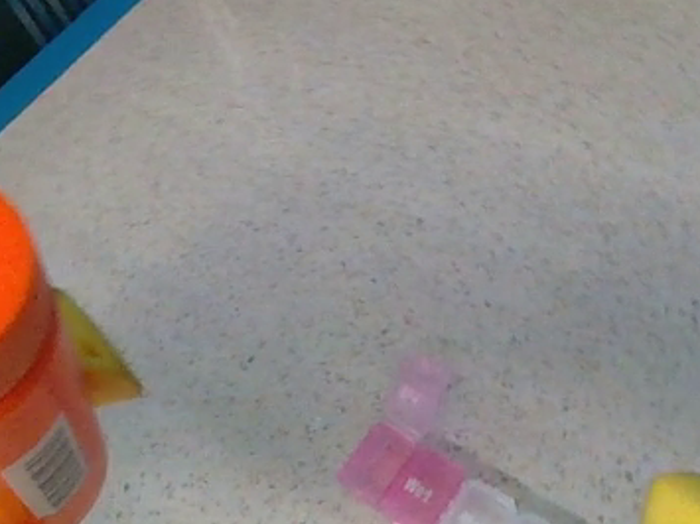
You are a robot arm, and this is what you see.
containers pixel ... x=458, y=487
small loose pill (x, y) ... No small loose pill visible.
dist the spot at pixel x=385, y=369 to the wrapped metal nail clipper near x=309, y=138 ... No wrapped metal nail clipper in view.
